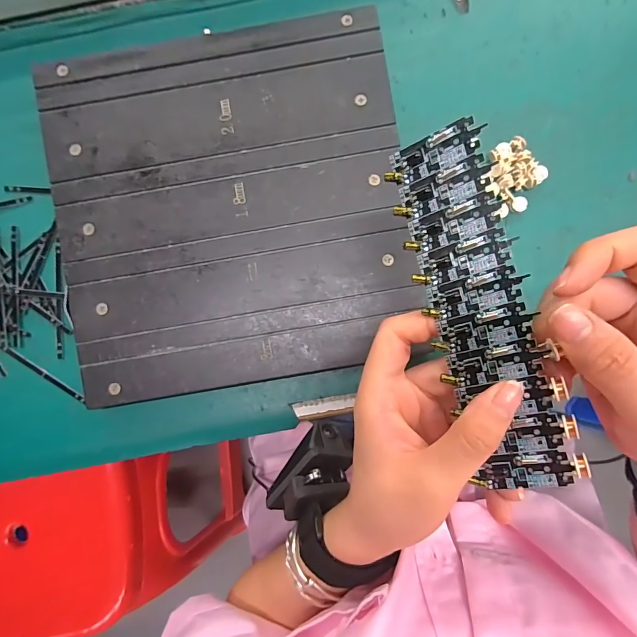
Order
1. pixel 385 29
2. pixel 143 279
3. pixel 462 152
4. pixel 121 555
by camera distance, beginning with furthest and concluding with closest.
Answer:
pixel 121 555
pixel 385 29
pixel 143 279
pixel 462 152

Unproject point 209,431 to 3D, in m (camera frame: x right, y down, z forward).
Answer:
(-0.074, 0.079, 0.255)

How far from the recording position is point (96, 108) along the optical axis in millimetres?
266

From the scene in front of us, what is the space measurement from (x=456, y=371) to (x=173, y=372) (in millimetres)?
175

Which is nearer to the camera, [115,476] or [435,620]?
[435,620]

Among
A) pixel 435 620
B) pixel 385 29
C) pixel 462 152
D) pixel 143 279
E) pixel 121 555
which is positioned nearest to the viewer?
pixel 462 152

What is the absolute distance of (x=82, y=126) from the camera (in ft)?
0.870

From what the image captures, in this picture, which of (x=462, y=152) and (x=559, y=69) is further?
(x=559, y=69)

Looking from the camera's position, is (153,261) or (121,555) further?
(121,555)

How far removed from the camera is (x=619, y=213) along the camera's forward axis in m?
0.259

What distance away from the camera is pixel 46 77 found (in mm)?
268

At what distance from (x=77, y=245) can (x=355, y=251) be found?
0.594 feet

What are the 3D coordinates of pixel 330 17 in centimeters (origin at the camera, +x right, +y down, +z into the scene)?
(0.9, -19.3, 26.6)

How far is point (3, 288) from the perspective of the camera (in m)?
0.267

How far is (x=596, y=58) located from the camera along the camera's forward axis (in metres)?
0.270

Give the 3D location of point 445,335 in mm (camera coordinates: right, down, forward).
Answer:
(58, 9, 169)

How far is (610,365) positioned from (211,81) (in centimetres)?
27.6

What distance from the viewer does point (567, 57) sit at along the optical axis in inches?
10.67

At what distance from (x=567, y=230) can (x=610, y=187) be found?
0.043m

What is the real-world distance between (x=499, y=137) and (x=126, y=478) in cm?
57.3

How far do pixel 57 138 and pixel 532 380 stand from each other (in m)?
0.315

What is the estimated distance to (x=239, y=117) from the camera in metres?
0.262

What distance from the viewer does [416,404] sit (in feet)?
0.580
